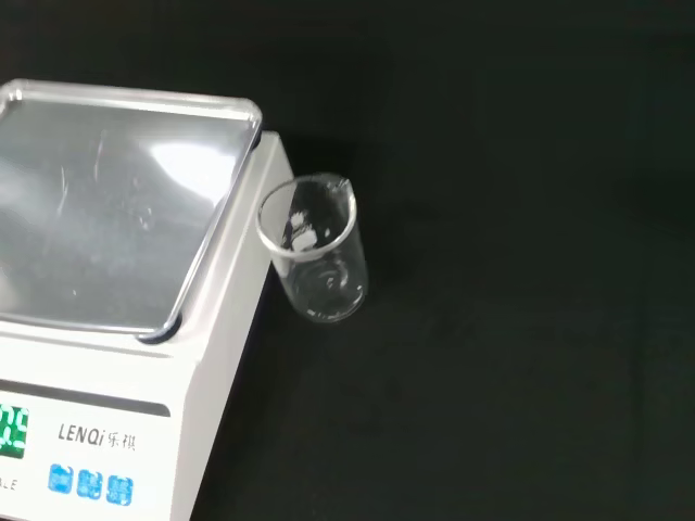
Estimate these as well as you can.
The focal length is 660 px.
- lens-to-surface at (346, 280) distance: 370 millimeters
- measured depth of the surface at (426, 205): 435 millimeters
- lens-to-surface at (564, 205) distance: 421 millimeters
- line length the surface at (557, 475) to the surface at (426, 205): 184 millimeters
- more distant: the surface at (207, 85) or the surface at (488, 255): the surface at (207, 85)
